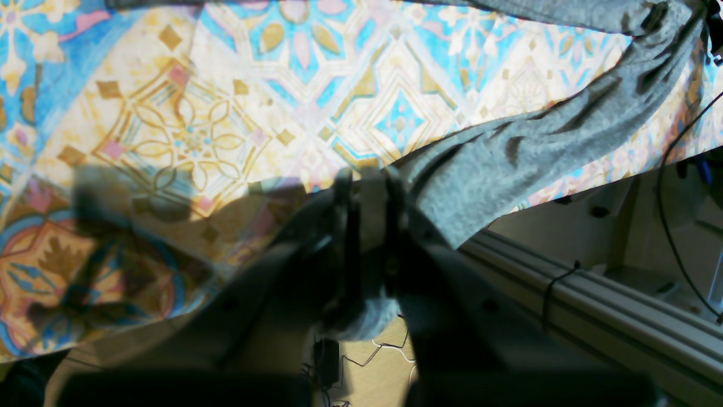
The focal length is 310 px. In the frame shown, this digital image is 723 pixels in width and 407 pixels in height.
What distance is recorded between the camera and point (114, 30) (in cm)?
12.7

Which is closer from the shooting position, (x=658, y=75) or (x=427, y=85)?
(x=427, y=85)

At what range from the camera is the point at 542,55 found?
0.807 feet

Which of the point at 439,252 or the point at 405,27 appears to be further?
the point at 405,27

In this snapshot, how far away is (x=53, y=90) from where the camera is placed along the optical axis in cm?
12.3

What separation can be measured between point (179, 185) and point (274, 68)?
7.7 centimetres

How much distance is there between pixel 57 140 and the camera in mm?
128

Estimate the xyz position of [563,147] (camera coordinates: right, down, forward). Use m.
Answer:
(0.182, -0.054, 0.282)

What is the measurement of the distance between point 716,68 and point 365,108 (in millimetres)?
507

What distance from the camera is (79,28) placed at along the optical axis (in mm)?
122

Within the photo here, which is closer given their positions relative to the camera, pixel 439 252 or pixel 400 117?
pixel 439 252

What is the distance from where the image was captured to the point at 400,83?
0.644 ft

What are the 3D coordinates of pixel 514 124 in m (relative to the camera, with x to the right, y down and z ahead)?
(0.122, -0.067, 0.252)

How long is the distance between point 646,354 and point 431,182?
209 millimetres

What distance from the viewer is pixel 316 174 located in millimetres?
184

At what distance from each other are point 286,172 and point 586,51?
0.28 meters

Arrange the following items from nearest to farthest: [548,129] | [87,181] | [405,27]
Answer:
[87,181] < [405,27] < [548,129]

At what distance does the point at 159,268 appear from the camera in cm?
15.6

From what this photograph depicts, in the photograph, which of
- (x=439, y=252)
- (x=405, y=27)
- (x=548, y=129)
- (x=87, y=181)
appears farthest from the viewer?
(x=548, y=129)

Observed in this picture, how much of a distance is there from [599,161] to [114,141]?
16.00 inches

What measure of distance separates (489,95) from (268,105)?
0.16 meters

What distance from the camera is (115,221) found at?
0.471 feet

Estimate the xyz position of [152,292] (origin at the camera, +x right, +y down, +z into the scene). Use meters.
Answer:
(-0.111, 0.045, 0.158)
